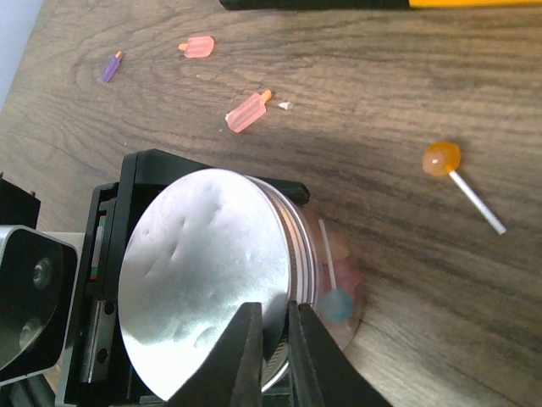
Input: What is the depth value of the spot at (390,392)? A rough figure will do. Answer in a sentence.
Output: Seen from the camera, the spot at (390,392) lies at a depth of 14 centimetres.
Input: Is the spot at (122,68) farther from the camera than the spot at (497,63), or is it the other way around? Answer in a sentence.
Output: When the spot at (122,68) and the spot at (497,63) are compared by camera distance, the farther is the spot at (122,68).
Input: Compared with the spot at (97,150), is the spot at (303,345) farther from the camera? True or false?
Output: false
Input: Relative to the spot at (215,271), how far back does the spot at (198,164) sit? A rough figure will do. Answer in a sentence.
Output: The spot at (198,164) is more remote from the camera than the spot at (215,271) by 4 centimetres.
